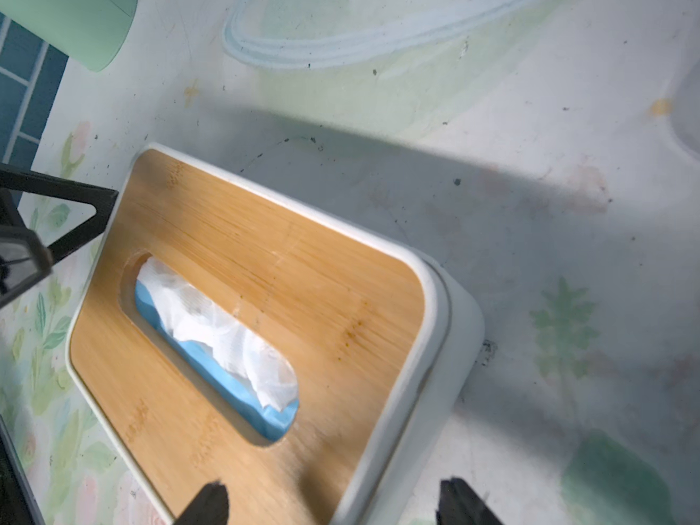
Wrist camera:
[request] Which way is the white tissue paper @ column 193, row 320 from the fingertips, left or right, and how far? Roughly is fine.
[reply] For the fingers to line up with the white tissue paper, the hand should shift 53 millimeters to the left.
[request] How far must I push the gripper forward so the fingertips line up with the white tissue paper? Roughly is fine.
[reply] The along-axis distance from the fingertips to the white tissue paper works out to 61 millimeters.
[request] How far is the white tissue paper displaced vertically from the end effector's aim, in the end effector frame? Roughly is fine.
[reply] The tool-frame vertical offset from the gripper line to the white tissue paper comes out to 14 millimeters up.
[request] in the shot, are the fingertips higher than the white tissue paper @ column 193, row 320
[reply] No.
